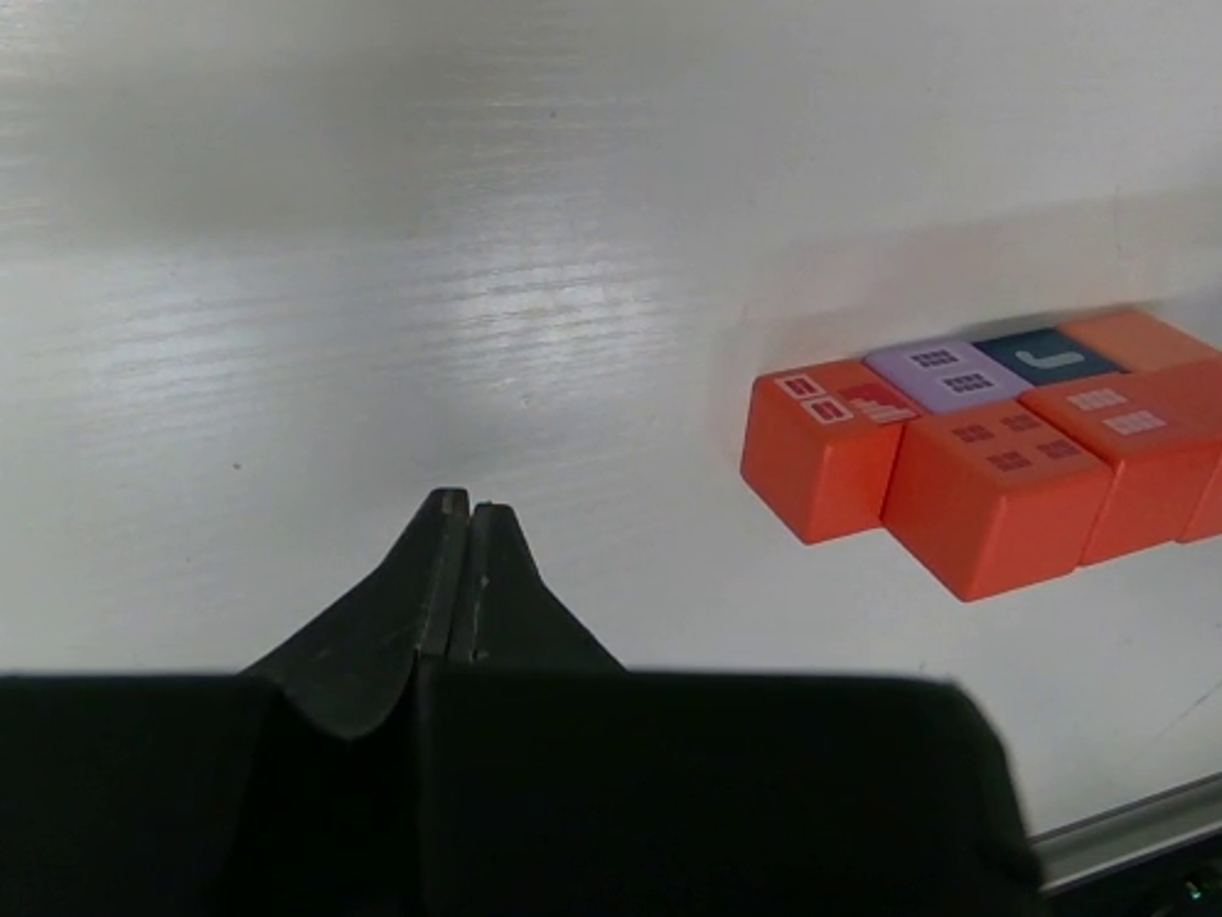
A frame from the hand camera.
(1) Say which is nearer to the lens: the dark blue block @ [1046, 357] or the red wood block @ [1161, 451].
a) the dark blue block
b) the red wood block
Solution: b
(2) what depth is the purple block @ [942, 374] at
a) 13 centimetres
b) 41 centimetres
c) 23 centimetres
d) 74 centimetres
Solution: c
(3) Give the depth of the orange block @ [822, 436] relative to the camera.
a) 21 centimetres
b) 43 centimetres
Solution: a
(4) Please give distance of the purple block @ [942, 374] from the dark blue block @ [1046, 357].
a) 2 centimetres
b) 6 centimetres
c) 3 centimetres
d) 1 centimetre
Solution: c
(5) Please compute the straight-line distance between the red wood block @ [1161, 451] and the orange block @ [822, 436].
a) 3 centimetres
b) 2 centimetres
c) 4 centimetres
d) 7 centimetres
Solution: d
